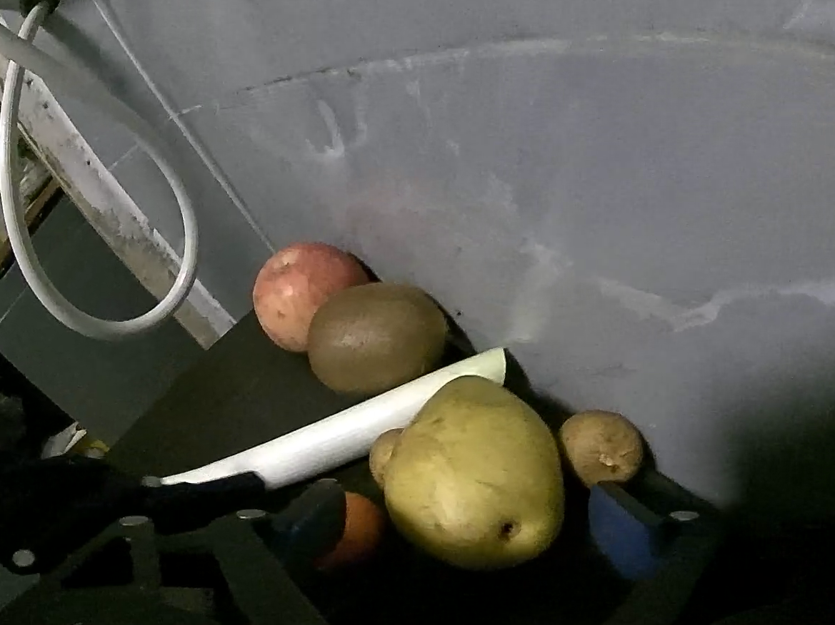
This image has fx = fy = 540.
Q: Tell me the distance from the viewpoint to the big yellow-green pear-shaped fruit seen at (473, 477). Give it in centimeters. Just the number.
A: 12.2
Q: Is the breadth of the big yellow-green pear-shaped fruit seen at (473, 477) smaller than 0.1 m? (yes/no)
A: Yes.
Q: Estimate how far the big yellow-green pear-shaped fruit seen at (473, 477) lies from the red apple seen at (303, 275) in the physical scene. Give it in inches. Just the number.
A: 7.1
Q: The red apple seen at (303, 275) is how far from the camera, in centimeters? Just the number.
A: 26.5
